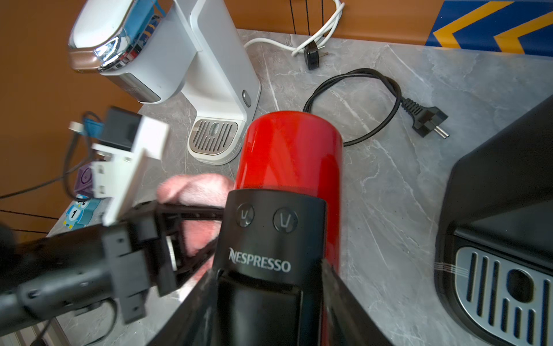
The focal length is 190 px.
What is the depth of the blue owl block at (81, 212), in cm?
43.0
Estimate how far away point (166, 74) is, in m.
0.23
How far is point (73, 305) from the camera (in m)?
0.14
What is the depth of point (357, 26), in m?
0.40
